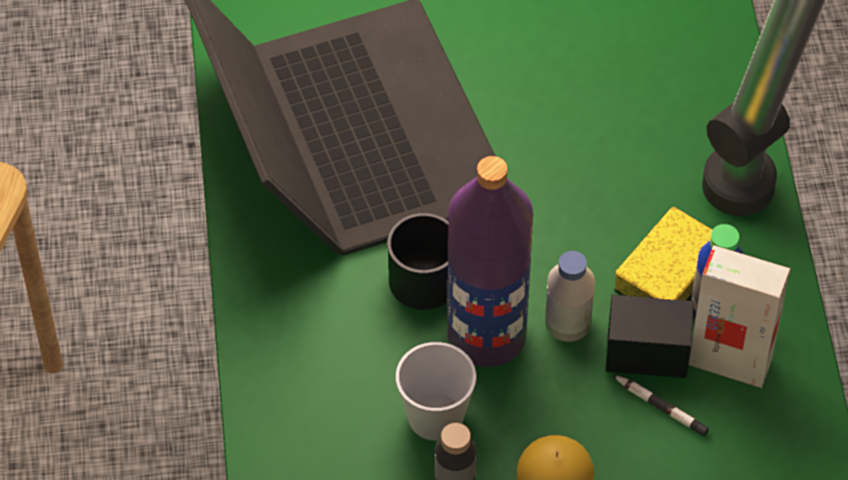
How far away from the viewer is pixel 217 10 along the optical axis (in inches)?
119.68

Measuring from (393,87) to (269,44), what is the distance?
0.530 ft

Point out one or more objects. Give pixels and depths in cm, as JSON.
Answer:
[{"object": "bottle", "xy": [569, 298], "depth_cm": 284.0}]

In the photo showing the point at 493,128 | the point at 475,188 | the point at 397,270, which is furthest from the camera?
the point at 493,128

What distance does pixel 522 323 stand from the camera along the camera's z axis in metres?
2.856

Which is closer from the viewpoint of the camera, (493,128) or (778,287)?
(778,287)

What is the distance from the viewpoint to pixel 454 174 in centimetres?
302.3

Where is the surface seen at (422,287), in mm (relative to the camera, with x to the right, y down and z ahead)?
(-2, 52, 2896)

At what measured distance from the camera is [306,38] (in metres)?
3.136

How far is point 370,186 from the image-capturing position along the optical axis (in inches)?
118.61

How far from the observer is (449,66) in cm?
311.2

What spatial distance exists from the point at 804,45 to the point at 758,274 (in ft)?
0.801

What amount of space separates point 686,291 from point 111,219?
1.341 metres

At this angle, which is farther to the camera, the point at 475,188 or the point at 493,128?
the point at 493,128

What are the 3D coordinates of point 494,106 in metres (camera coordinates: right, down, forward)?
(0.083, -0.157, 3.093)

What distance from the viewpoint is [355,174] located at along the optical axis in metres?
3.023

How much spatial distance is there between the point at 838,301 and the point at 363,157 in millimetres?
1137

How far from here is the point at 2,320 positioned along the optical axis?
3.907 metres
